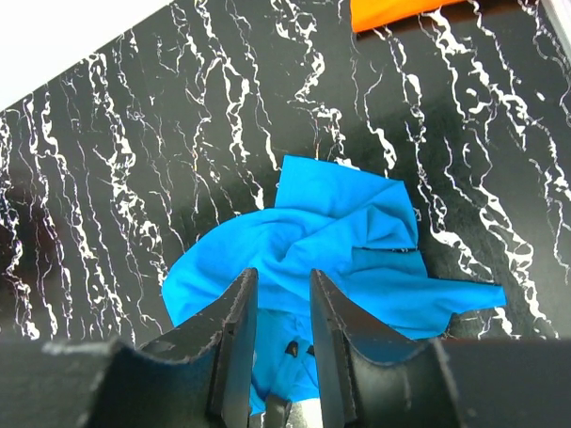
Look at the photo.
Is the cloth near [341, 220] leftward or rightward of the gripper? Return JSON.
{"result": "right"}
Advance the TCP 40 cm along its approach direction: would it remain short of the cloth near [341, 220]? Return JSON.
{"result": false}
